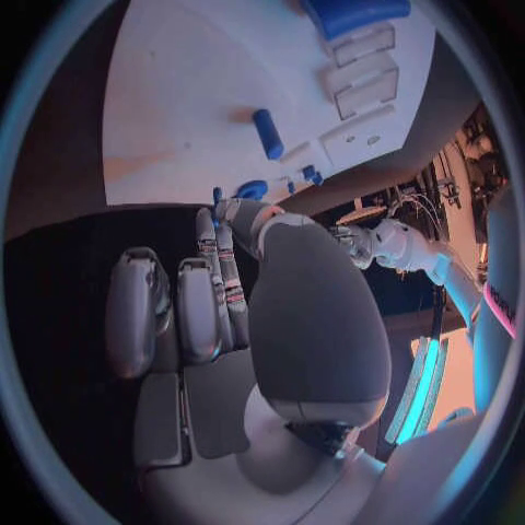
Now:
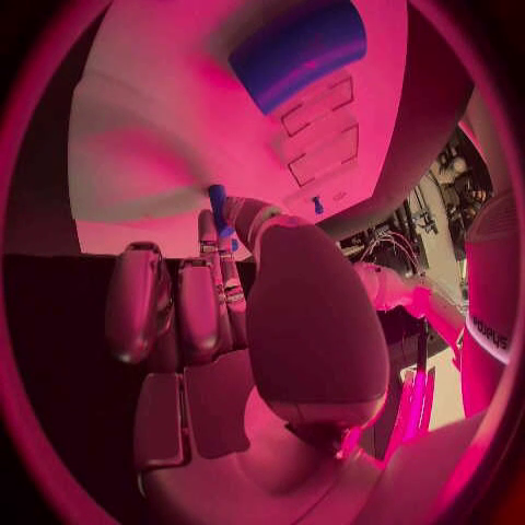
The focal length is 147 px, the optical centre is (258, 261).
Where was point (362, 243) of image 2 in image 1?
[384, 204]
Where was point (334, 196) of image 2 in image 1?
[368, 139]
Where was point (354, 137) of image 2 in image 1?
[394, 80]
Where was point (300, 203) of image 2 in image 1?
[336, 143]
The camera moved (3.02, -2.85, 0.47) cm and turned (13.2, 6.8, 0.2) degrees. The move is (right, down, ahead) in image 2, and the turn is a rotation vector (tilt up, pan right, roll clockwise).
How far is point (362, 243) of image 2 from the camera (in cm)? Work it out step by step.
In image 1: (384, 204)
Lens distortion: too large to triangulate
Depth by eye ≈ 136.1 cm
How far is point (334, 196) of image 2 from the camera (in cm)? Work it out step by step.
In image 1: (368, 139)
Lens distortion: too large to triangulate
Depth by eye ≈ 21.4 cm
